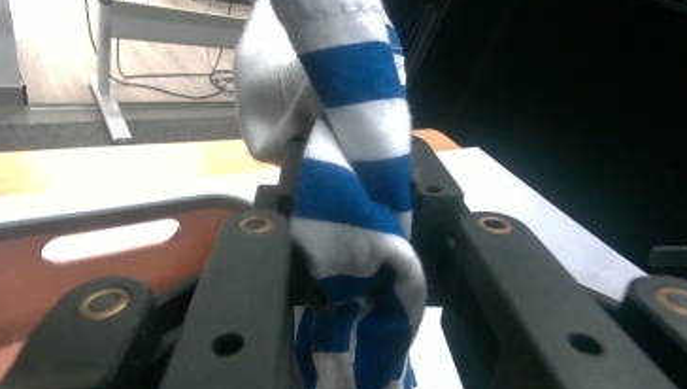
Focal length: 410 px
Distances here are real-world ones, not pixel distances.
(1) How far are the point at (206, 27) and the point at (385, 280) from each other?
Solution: About 1963mm
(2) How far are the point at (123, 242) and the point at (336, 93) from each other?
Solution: About 321mm
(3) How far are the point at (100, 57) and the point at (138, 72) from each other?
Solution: About 416mm
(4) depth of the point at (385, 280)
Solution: About 82mm
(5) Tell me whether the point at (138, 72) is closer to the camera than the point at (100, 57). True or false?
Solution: False
